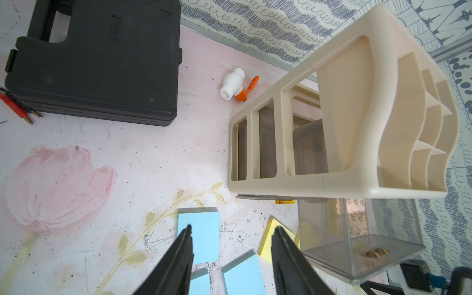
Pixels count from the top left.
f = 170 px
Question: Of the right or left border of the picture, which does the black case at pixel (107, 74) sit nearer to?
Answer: left

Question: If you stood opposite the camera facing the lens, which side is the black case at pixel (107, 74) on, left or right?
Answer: right

